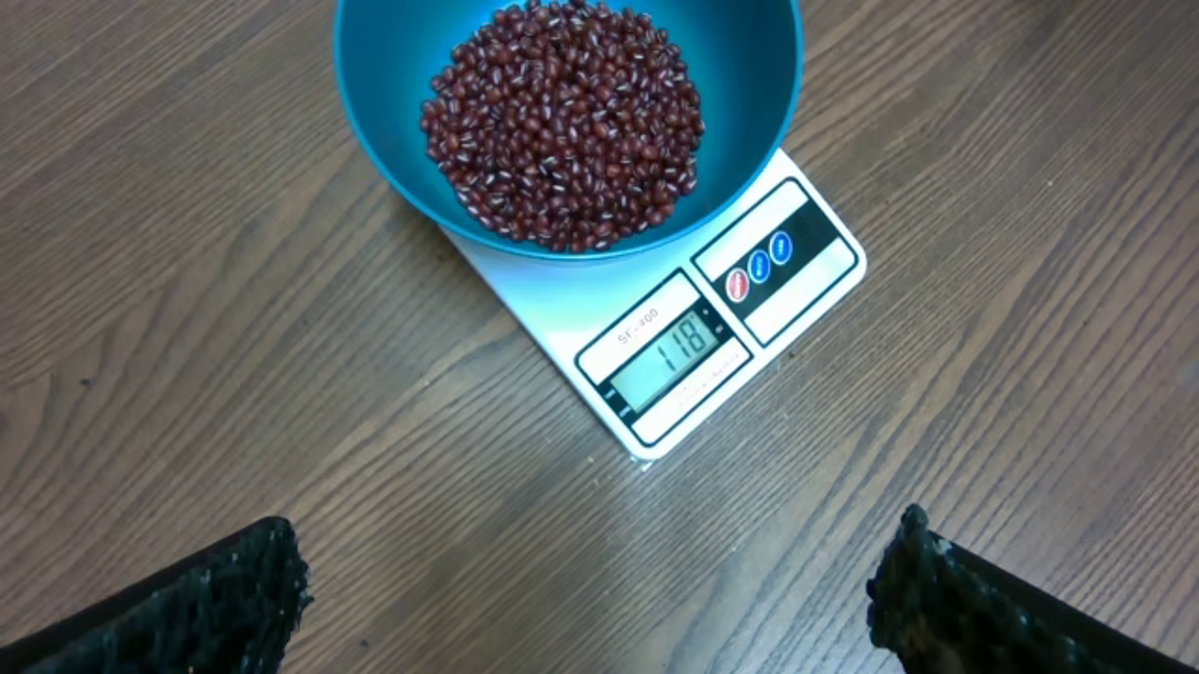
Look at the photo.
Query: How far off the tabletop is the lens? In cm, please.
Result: 29.9 cm
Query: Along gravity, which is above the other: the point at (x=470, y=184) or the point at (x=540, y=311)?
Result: the point at (x=470, y=184)
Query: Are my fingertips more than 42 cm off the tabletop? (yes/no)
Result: no
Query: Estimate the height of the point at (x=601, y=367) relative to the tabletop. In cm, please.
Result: 2.0 cm
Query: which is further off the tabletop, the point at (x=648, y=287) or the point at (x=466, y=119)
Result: the point at (x=466, y=119)
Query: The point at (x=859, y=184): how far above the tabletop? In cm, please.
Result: 0.0 cm
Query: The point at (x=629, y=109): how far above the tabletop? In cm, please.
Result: 5.4 cm
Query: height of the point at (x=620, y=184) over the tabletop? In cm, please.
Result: 5.3 cm
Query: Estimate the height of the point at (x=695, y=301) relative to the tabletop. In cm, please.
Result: 2.0 cm
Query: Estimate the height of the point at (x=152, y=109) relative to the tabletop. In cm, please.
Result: 0.0 cm
